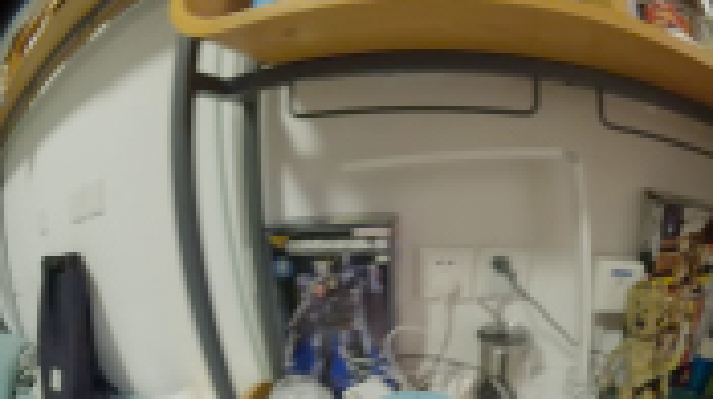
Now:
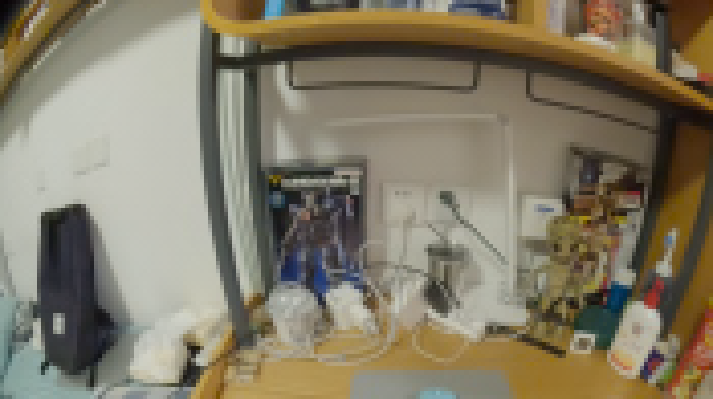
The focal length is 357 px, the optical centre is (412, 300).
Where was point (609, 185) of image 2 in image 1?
[692, 236]
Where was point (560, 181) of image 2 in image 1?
[635, 237]
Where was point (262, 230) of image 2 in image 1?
[267, 306]
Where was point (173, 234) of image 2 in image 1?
[171, 301]
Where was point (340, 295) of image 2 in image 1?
[364, 392]
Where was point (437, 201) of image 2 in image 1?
[490, 270]
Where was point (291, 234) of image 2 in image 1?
[300, 313]
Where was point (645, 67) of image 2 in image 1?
out of view
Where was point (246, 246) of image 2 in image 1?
[252, 323]
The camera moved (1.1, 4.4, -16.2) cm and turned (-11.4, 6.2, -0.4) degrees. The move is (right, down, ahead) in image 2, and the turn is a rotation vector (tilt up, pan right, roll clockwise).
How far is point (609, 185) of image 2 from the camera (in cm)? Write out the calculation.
Same point in image 1: (692, 236)
Lens distortion: too large to triangulate
Depth by eye ~ 62.3 cm
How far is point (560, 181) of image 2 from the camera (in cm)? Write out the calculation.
Same point in image 1: (635, 237)
Lens distortion: too large to triangulate
Depth by eye ~ 69.5 cm
